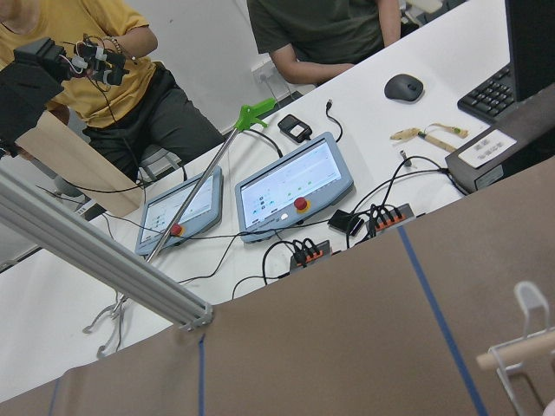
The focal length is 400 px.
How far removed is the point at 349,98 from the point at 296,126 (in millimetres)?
166

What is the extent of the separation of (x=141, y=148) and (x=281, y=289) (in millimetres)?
1187

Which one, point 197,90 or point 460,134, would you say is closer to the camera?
point 460,134

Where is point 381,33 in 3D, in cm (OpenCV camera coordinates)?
(36.5, -61.8, 142.8)

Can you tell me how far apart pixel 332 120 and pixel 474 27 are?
42.0 cm

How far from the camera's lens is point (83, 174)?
1.247 metres

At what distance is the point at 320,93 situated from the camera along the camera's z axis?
119.4 cm

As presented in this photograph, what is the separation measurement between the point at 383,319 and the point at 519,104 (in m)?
0.519

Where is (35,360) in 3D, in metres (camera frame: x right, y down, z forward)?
(-0.696, 0.443, 1.146)

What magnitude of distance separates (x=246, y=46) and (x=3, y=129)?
61.44 inches

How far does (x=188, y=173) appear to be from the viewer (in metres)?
1.298

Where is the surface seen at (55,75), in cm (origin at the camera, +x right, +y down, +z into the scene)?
(-58.3, -34.2, 104.5)

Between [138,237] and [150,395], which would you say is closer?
[150,395]

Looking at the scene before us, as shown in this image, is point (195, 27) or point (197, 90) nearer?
point (195, 27)

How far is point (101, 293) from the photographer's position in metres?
1.174

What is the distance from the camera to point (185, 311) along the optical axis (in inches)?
27.65

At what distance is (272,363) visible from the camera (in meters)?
0.622

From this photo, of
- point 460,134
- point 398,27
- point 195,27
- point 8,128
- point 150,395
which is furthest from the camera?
point 195,27

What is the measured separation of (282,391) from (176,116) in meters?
1.177

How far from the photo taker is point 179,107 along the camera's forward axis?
1540mm

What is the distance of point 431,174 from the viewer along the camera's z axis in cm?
80.8

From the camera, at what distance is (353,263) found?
2.139 ft

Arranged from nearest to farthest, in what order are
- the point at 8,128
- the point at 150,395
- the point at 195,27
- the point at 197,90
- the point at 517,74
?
the point at 517,74, the point at 150,395, the point at 8,128, the point at 195,27, the point at 197,90
